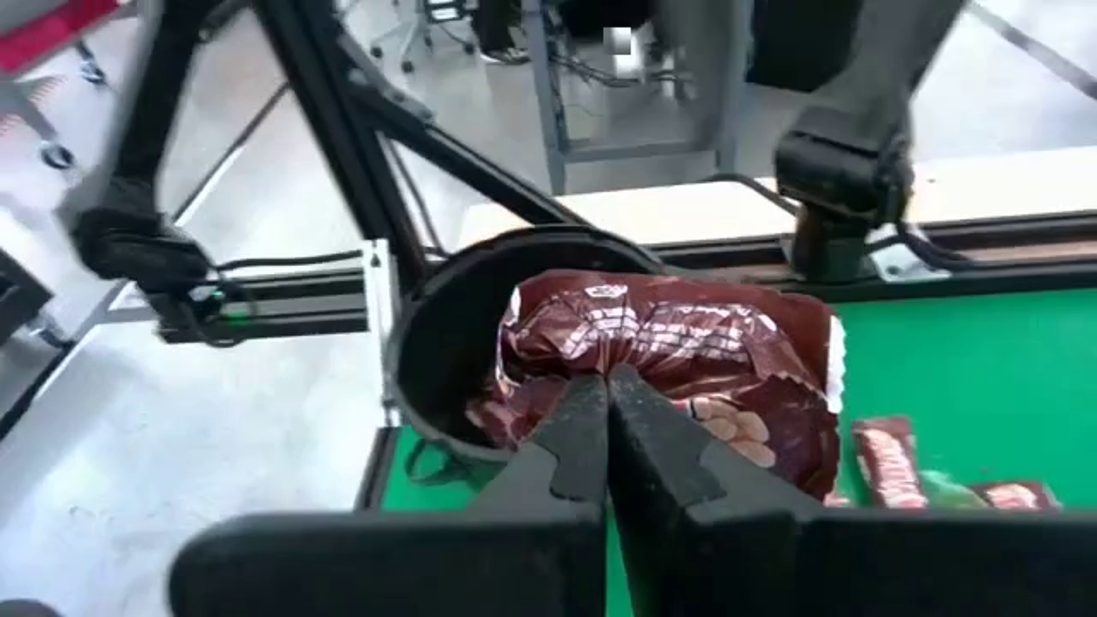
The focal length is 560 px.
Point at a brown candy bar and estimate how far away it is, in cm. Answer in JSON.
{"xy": [881, 434], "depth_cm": 35.6}
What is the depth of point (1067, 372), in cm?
39.1
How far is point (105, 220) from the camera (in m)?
0.463
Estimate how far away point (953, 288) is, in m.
0.450
